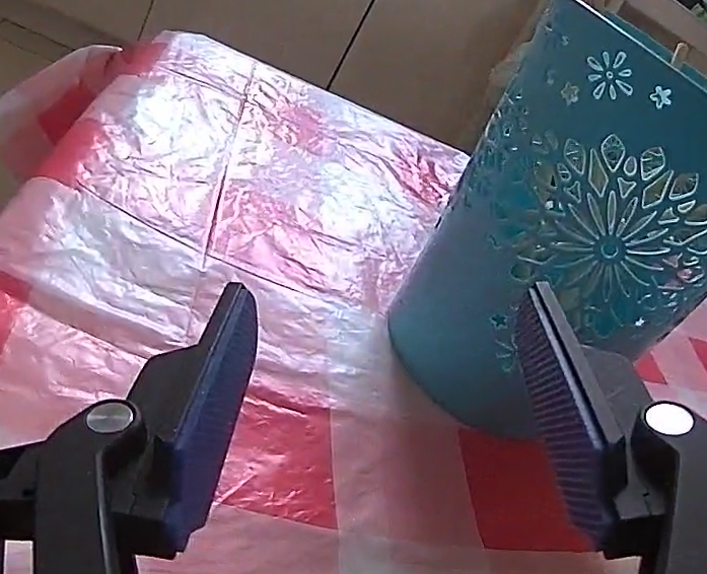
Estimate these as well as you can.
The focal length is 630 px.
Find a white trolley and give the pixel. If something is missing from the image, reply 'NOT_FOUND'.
NOT_FOUND

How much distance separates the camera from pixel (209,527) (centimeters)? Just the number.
16.7

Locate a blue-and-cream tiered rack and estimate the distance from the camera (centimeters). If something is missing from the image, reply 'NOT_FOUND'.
NOT_FOUND

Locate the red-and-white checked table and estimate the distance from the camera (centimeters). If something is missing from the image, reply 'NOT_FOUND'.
(285,544), 17.6cm

